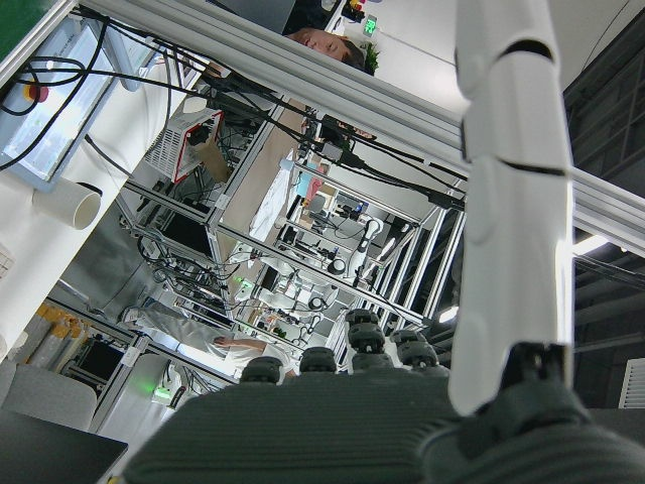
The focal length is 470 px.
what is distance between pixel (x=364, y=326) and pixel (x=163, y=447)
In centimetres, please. around 14.8 cm
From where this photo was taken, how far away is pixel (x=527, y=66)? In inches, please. around 3.8 in
